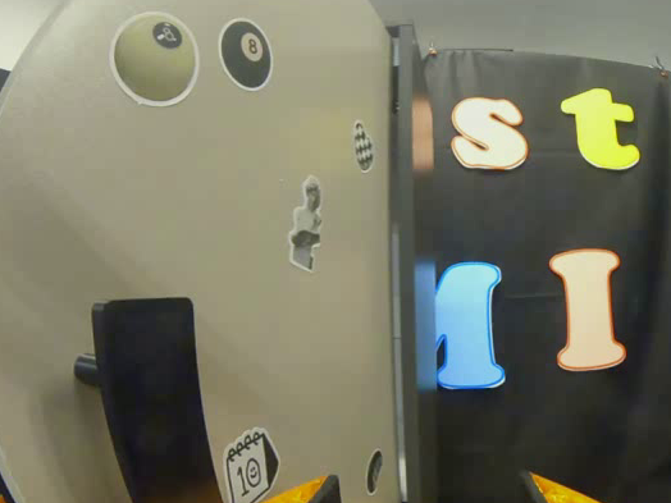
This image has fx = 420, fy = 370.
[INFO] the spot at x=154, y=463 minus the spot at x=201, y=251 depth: -70 mm
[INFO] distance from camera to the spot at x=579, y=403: 668 mm
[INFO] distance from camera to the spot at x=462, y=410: 724 mm
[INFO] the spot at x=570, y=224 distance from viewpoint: 758 mm
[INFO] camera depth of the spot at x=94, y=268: 120 mm
